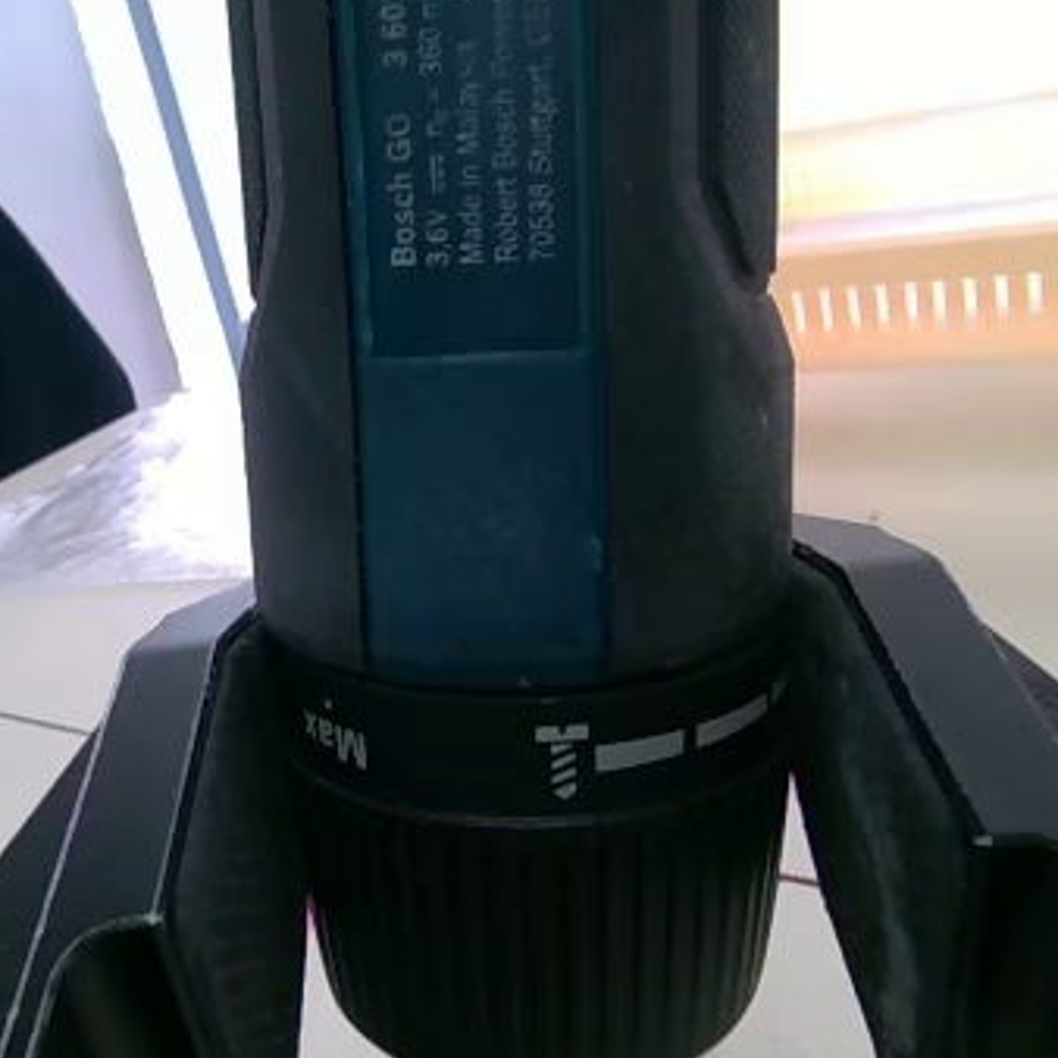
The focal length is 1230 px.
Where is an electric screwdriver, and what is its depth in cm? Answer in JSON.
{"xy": [518, 367], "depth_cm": 7.0}
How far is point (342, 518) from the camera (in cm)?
7.6
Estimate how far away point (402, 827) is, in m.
0.08
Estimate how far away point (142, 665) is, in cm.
8.1
